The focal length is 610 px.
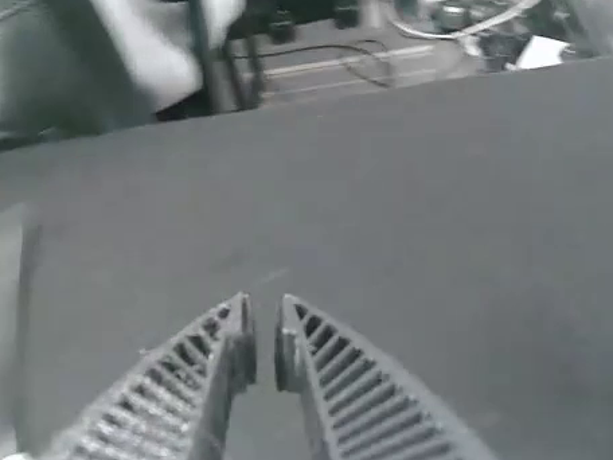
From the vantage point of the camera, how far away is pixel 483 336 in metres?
0.22

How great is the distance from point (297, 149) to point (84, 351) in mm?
135

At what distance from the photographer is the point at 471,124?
11.34 inches

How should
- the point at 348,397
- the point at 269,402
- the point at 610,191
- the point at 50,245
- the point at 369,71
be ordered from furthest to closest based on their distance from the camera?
the point at 369,71
the point at 50,245
the point at 610,191
the point at 269,402
the point at 348,397

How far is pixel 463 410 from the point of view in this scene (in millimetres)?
208

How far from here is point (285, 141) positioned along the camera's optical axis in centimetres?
30.7

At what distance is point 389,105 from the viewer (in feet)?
1.01

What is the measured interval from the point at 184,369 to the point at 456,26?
1483 millimetres

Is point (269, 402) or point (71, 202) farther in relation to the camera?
point (71, 202)

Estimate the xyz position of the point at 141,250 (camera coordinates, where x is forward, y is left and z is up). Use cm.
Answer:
(28.3, 7.6, -1.0)

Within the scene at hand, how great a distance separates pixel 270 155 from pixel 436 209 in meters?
0.09

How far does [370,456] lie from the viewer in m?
0.09

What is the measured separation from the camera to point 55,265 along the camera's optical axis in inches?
11.35

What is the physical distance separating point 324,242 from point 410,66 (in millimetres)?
1225

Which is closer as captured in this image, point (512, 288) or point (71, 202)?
point (512, 288)

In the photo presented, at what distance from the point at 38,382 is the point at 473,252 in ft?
0.61

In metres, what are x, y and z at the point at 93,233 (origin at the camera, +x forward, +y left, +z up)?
(0.296, 0.103, -0.002)

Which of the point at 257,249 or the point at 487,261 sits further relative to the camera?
the point at 257,249

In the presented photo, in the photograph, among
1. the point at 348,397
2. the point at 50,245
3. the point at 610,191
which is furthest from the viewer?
the point at 50,245

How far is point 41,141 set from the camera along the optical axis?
0.37m

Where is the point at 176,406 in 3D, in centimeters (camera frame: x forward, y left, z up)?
(9.8, 2.1, -2.8)

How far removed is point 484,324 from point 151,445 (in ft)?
0.54

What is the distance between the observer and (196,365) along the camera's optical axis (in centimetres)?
11.0
